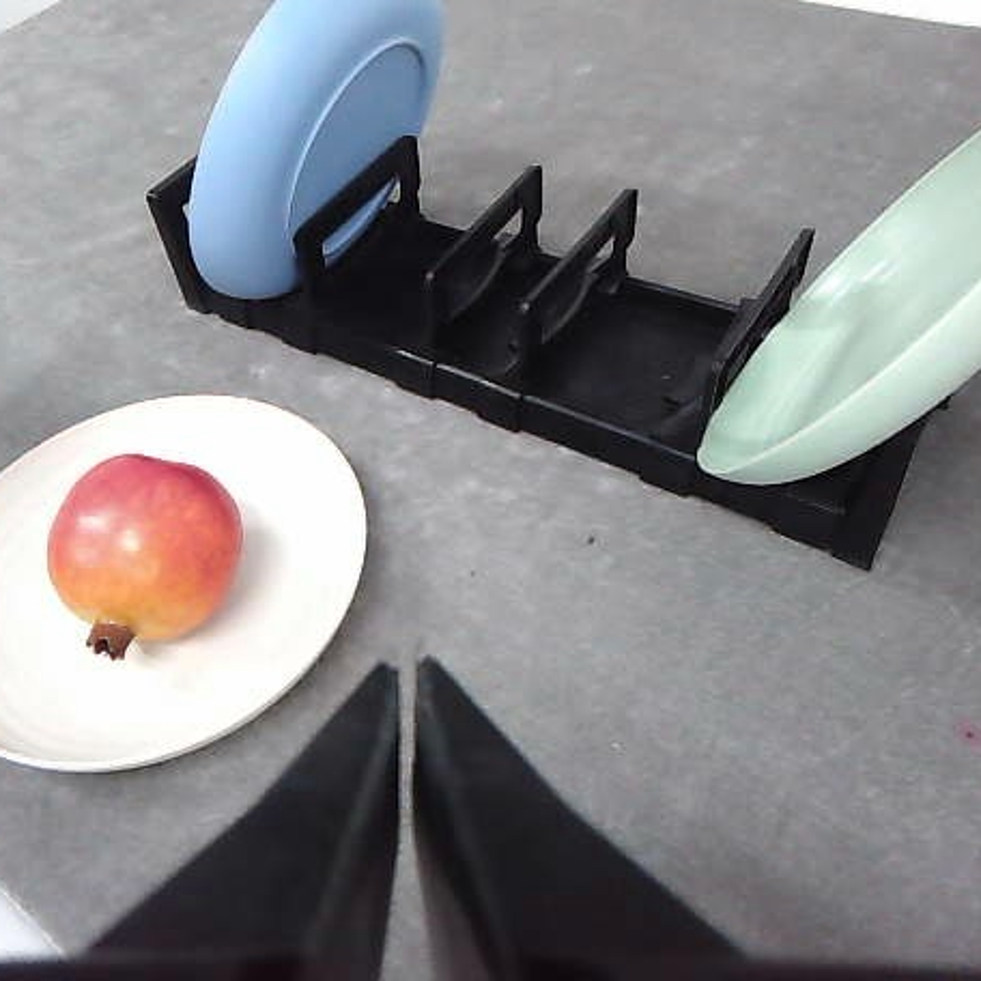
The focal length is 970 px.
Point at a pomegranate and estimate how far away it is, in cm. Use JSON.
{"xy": [145, 549], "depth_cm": 37.7}
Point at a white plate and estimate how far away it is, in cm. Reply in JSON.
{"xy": [280, 498], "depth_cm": 46.9}
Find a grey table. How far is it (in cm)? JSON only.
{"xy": [665, 661], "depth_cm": 39.0}
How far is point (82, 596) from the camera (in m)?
0.383
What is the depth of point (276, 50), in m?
0.418
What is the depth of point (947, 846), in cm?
33.1
